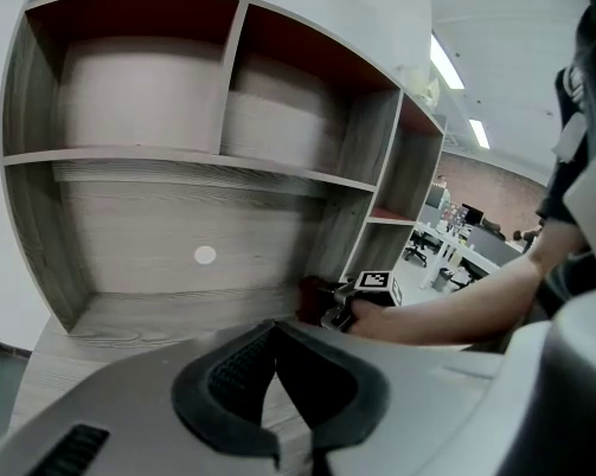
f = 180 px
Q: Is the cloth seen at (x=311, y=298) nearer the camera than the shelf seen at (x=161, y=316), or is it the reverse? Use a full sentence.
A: Of the shelf seen at (x=161, y=316) and the cloth seen at (x=311, y=298), the one nearer the lens is the shelf.
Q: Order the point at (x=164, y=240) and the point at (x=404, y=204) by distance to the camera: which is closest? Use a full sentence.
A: For the point at (x=164, y=240) versus the point at (x=404, y=204), closer to the camera is the point at (x=164, y=240).
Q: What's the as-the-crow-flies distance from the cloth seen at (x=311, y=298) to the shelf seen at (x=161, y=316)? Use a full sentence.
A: The distance of the cloth seen at (x=311, y=298) from the shelf seen at (x=161, y=316) is about 0.351 meters.
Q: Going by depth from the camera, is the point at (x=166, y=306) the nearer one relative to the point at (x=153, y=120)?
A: No.
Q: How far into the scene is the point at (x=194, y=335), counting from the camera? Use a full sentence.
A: The point at (x=194, y=335) is at a depth of 0.301 meters.
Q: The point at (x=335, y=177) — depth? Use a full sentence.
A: From where the picture was taken, the point at (x=335, y=177) is about 0.291 meters away.
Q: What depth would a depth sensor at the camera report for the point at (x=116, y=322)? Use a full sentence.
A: The depth of the point at (x=116, y=322) is 0.239 meters.
